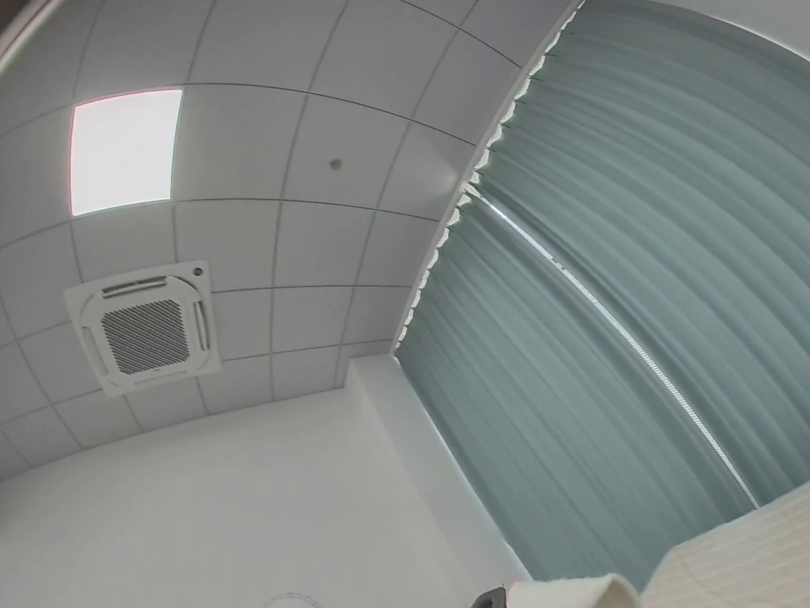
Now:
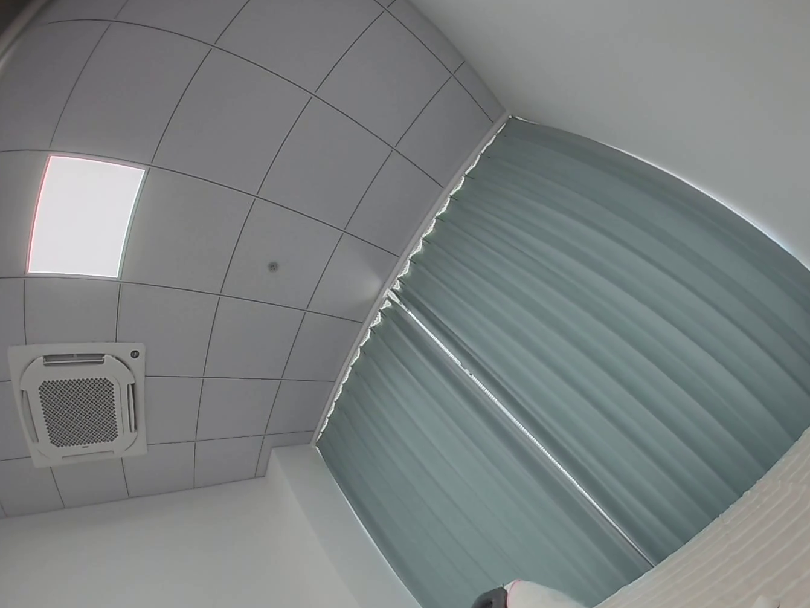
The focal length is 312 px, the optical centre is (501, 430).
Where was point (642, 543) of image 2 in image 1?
[747, 478]
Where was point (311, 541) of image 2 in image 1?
[388, 450]
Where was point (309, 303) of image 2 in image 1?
[379, 201]
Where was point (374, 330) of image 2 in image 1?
[453, 229]
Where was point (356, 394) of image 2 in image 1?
[435, 299]
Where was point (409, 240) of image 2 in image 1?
[486, 127]
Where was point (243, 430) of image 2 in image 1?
[319, 340]
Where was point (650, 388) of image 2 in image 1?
[778, 292]
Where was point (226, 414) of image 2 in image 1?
[301, 325]
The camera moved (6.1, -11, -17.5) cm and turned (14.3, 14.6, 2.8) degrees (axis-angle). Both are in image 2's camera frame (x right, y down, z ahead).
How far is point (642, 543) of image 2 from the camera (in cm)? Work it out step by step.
In image 1: (747, 478)
Lens distortion: too large to triangulate
Depth ≈ 150.7 cm
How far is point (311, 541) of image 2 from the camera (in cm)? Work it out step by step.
In image 1: (388, 450)
Lens distortion: too large to triangulate
Depth ≈ 223.3 cm
